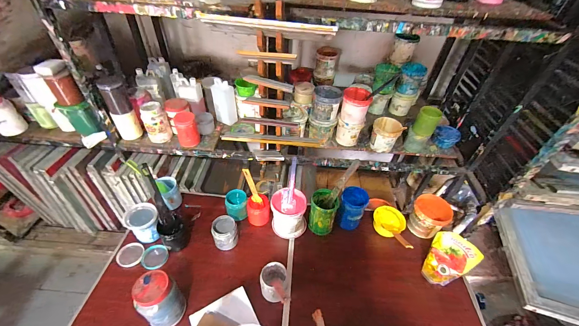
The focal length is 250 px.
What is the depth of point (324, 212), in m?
0.886
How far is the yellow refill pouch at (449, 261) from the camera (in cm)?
79.8
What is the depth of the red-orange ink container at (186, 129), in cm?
113.5
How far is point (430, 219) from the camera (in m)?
0.906
